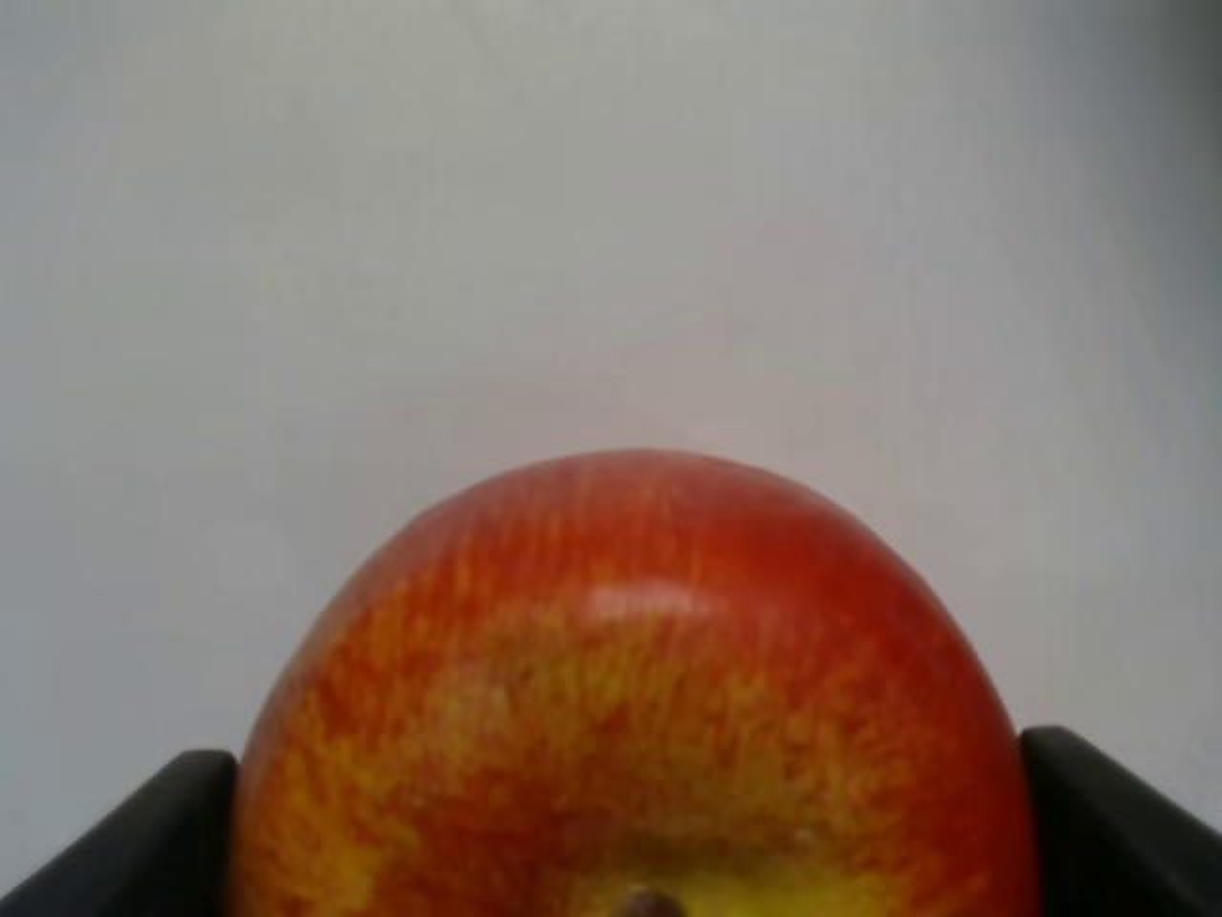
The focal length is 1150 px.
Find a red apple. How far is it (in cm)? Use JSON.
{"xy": [631, 671], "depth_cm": 9.3}
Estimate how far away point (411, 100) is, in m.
0.149
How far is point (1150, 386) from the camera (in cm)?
15.8
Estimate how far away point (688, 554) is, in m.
0.097
